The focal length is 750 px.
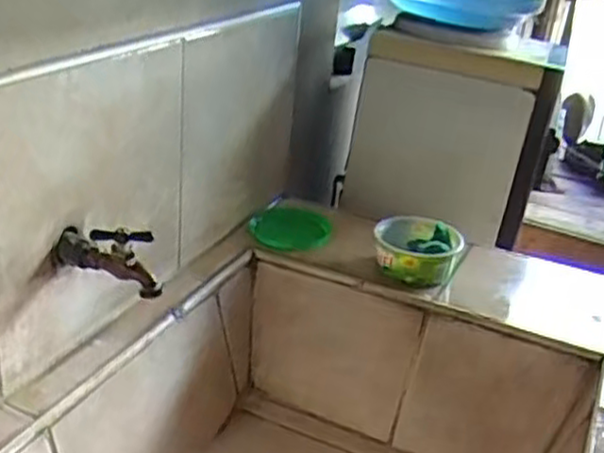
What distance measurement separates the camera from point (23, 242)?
0.68 m

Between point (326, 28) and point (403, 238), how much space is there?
39.8cm

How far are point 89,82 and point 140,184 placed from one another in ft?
0.52

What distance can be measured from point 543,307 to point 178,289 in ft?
1.53

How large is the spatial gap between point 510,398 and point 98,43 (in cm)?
61.0

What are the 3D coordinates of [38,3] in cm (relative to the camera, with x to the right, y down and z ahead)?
(-22.9, -19.4, 64.6)

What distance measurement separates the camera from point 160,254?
903 millimetres

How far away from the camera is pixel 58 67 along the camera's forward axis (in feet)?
2.17

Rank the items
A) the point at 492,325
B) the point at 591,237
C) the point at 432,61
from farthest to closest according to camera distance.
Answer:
the point at 591,237, the point at 432,61, the point at 492,325

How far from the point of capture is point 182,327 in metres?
0.89

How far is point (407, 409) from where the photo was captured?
0.94m

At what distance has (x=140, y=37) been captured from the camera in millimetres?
795

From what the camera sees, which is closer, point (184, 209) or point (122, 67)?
point (122, 67)

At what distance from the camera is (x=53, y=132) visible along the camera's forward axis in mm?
690

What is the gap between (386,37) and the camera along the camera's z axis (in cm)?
117.4

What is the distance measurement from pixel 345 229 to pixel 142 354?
42.1cm

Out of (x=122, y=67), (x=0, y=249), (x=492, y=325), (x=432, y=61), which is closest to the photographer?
(x=0, y=249)

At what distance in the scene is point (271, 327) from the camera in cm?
103.2

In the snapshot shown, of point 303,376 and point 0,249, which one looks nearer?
point 0,249

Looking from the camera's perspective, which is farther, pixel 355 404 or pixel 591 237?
pixel 591 237

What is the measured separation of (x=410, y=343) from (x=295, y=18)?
1.618 ft

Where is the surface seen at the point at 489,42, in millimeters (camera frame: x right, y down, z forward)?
(289, -283, 1177)

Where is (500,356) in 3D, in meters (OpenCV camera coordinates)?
(0.237, 0.155, 0.910)
